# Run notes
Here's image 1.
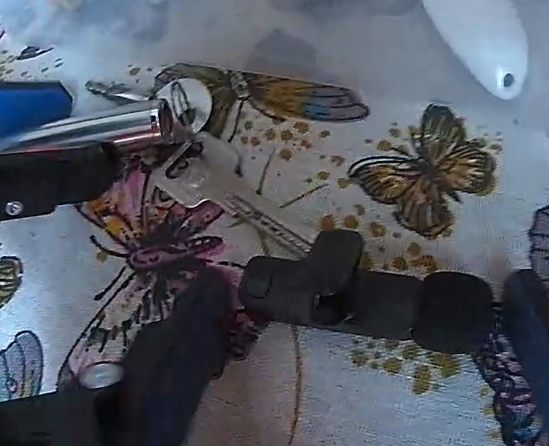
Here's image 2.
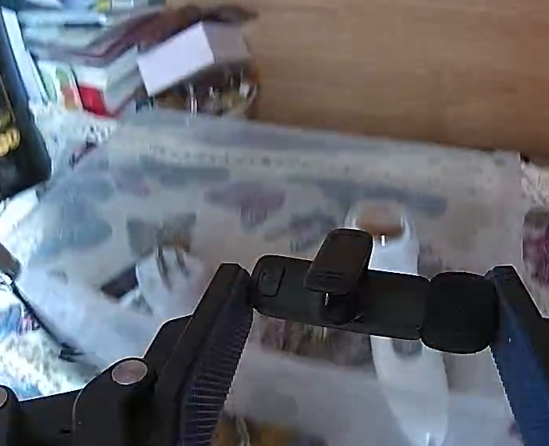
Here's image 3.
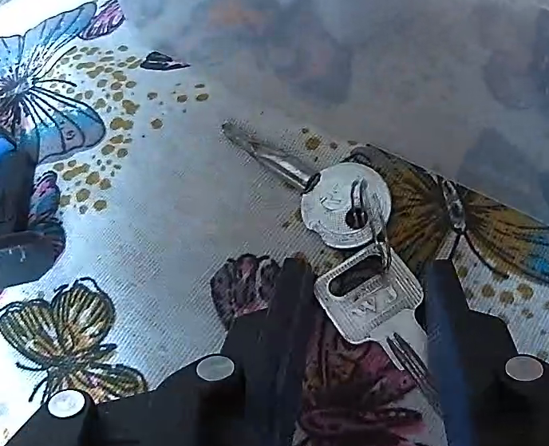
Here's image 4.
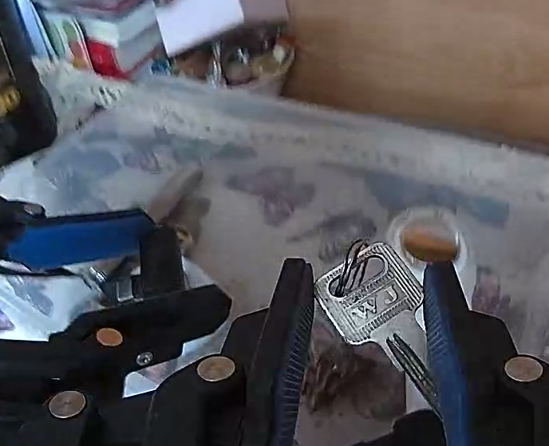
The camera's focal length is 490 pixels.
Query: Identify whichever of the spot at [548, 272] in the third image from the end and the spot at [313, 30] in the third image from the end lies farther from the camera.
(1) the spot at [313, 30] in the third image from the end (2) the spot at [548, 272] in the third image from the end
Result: (1) the spot at [313, 30] in the third image from the end
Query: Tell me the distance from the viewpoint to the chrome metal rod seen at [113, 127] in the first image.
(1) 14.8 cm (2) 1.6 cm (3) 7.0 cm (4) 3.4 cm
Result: (1) 14.8 cm
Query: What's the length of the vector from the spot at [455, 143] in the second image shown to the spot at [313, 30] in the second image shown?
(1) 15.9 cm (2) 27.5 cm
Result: (1) 15.9 cm
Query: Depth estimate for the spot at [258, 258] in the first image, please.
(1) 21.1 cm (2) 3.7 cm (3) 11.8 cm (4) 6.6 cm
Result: (3) 11.8 cm
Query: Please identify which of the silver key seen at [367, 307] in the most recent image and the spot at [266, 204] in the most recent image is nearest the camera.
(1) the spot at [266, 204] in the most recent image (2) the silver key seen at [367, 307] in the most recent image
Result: (2) the silver key seen at [367, 307] in the most recent image
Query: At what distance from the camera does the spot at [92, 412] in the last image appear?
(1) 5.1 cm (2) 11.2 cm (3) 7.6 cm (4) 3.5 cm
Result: (3) 7.6 cm
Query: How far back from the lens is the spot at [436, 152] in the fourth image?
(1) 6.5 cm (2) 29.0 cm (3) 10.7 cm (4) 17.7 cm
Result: (2) 29.0 cm
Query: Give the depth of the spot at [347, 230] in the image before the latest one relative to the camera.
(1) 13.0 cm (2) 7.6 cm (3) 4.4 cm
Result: (1) 13.0 cm
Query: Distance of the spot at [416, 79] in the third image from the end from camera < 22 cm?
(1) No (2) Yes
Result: (1) No
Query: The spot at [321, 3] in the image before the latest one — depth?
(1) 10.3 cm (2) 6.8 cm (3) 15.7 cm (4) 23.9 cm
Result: (1) 10.3 cm
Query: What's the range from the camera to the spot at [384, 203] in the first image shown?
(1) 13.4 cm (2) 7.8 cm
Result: (1) 13.4 cm
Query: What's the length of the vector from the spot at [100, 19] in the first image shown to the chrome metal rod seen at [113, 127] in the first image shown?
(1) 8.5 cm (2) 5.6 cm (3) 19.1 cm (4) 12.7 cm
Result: (2) 5.6 cm
